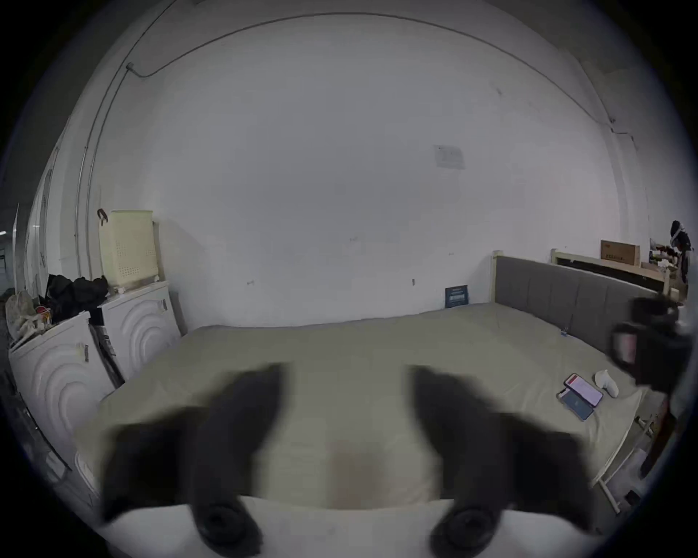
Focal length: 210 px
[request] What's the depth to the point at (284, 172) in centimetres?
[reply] Roughly 102.9 centimetres
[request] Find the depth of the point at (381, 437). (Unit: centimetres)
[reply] Roughly 39.5 centimetres
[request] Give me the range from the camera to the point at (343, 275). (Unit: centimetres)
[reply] Roughly 116.3 centimetres
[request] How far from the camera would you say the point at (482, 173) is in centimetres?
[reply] Roughly 109.1 centimetres
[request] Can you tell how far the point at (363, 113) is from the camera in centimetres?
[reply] Roughly 98.0 centimetres
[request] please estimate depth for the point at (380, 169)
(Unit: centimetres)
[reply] Roughly 106.3 centimetres
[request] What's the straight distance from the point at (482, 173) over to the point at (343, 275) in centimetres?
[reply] Roughly 117.3 centimetres
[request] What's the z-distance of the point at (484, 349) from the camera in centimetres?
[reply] Roughly 67.2 centimetres
